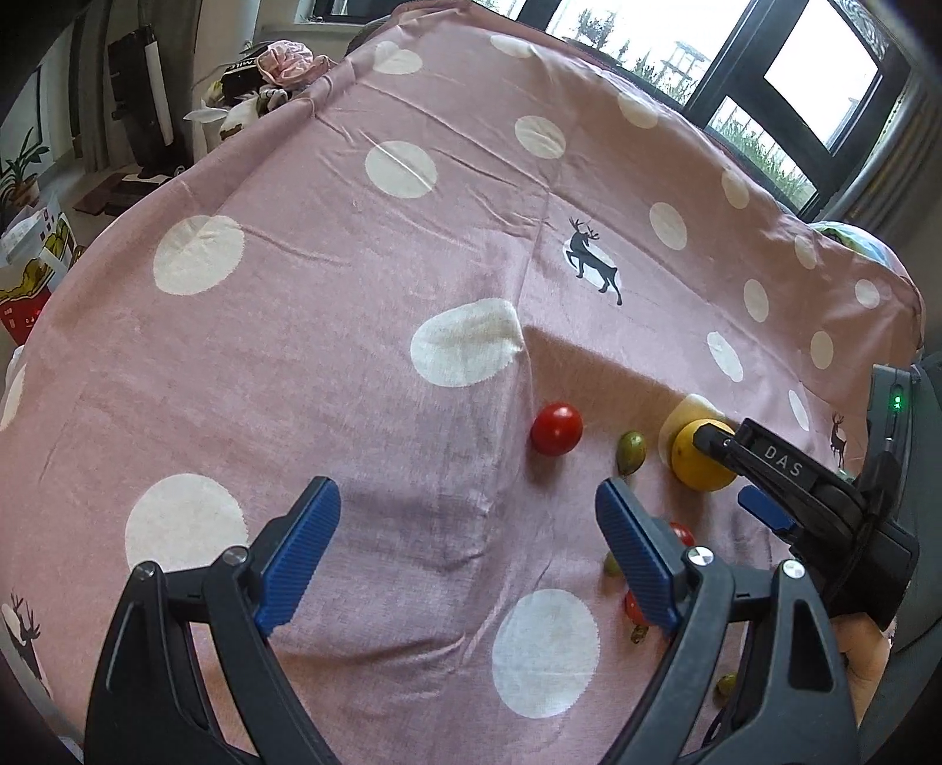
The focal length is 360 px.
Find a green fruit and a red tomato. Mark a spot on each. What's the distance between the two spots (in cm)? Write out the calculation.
Green fruit: at (633, 450), depth ≈ 20.8 cm
Red tomato: at (554, 434), depth ≈ 19.1 cm
Difference in the image plane ≈ 5.8 cm
Depth difference = 20.8 − 19.1 = 1.7 cm
Distance = √(difference in the image plane² + depth difference²) = √(5.8² + 1.7²) = 6.0 cm
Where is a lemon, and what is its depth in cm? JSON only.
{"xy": [695, 468], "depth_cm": 20.1}
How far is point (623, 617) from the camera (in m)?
0.158
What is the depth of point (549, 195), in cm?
33.6
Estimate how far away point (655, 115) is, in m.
0.360
